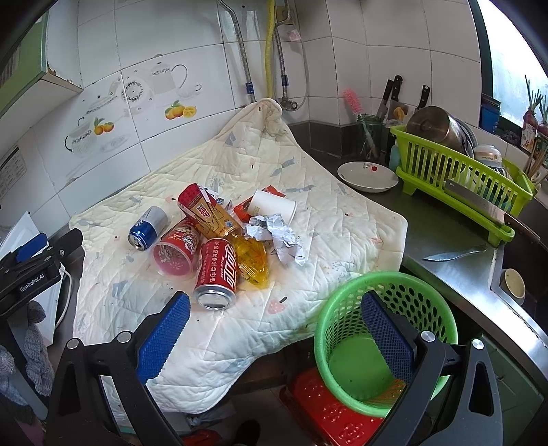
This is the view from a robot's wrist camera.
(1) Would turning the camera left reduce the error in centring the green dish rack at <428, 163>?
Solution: No
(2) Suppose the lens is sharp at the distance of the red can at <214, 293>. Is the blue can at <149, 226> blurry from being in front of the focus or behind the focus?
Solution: Behind the focus
